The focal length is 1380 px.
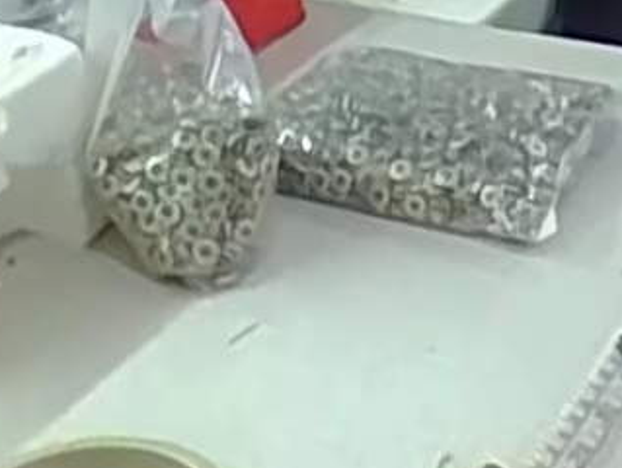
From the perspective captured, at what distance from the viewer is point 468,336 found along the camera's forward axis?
0.577 m

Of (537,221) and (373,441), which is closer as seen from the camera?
(373,441)

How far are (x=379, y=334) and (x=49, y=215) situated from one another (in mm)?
204

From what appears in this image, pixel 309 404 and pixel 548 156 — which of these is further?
pixel 548 156

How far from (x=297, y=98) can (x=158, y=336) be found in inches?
6.73

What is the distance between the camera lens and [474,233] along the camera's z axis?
0.630 m

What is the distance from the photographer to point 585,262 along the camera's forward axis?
607mm

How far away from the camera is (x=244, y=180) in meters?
0.625

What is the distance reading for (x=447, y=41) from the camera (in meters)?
0.824

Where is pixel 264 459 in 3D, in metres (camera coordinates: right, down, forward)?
(-0.017, 0.085, 0.534)

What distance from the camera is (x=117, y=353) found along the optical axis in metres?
0.606

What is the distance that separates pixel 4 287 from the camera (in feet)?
2.149

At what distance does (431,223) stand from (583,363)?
0.111m

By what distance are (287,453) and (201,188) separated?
0.139 m

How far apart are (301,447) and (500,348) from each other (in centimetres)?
9.5

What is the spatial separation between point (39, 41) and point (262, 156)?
119mm

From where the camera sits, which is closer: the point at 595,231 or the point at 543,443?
the point at 543,443

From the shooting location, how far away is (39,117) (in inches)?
26.54

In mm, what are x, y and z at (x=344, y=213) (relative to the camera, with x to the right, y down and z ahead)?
(16, -10, 665)

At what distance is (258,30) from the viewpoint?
912 mm

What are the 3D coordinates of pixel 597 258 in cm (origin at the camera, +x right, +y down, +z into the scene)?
(12.8, 1.1, 61.1)
